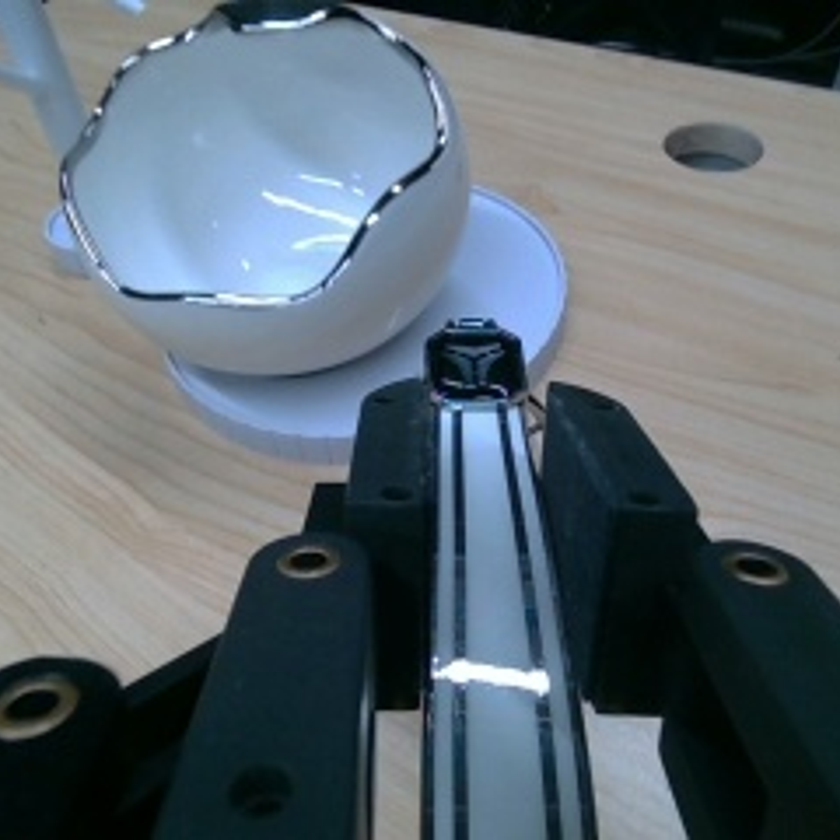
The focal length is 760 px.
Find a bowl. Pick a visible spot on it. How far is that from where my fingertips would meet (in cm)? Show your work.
Where the fingertips would meet: at (485, 464), depth ≈ 11.2 cm
Bowl: at (264, 166), depth ≈ 30.6 cm
Forward = object depth − fingertip depth = 30.6 − 11.2 = 19.4 cm
Right of the fingertips ≈ -7.4 cm
Down from the fingertips ≈ -10.8 cm
Straight-line distance = √(forward² + right² + down²) = √(19.4² + (-7.4)² + (-10.8)²) = 23.4 cm
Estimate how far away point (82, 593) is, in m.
0.246
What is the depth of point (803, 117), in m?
0.408
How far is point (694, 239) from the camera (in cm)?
34.4
